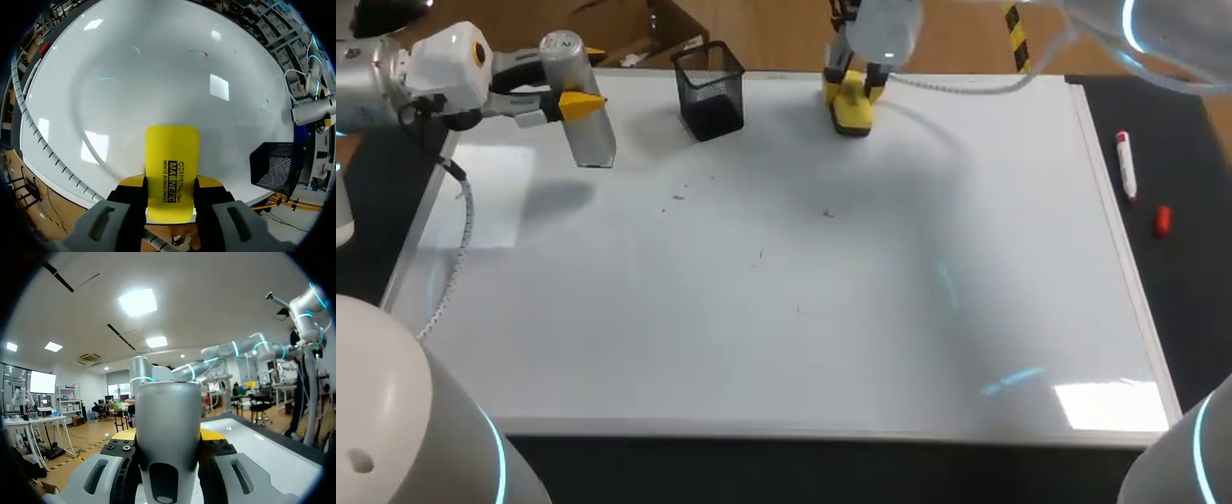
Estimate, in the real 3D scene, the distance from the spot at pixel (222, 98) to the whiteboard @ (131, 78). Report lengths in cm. ~13.2 centimeters
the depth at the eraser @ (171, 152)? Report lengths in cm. Depth: 9.0 centimeters.
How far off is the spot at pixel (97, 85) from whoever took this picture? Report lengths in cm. About 11.2 centimeters.
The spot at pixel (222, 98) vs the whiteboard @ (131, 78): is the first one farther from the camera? Yes.
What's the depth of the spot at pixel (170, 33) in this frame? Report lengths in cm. It's roughly 14.3 centimeters from the lens.
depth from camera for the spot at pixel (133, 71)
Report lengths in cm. I'd say 12.5 centimeters.
